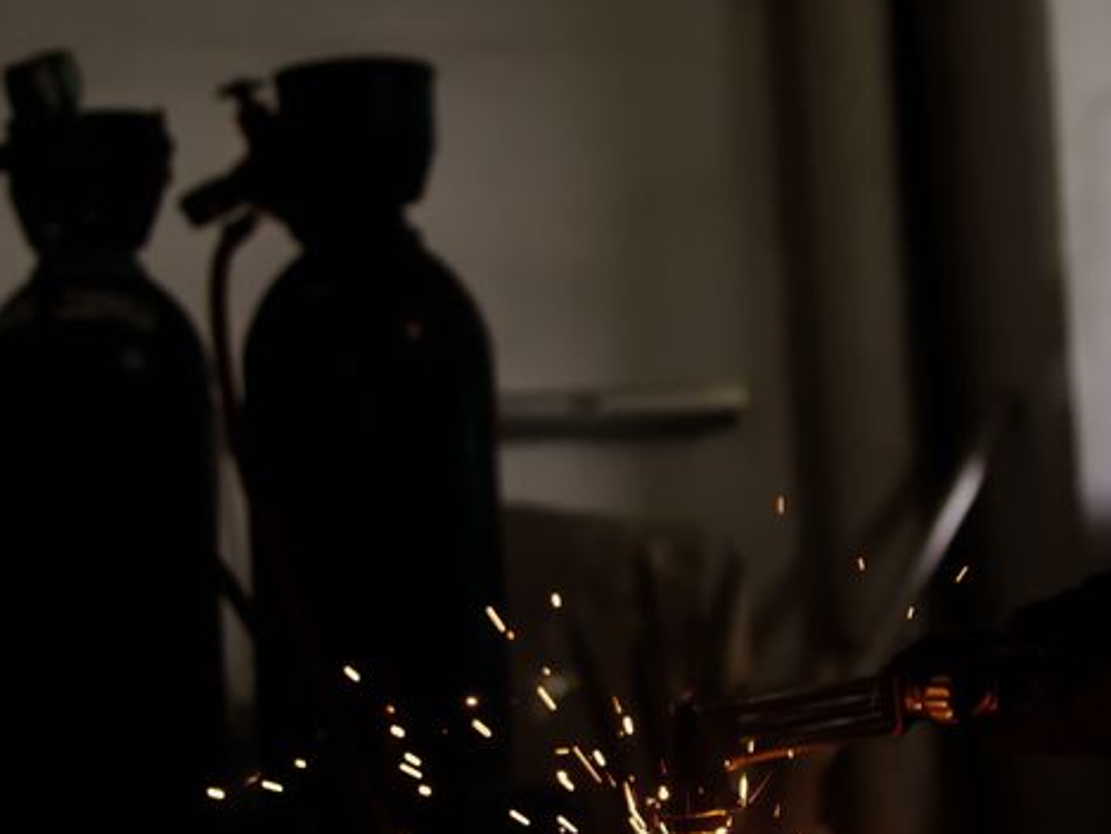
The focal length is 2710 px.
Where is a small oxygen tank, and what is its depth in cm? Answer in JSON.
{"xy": [91, 479], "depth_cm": 270.1}
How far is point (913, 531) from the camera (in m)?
3.59
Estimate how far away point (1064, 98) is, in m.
3.40
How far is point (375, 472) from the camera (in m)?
2.71
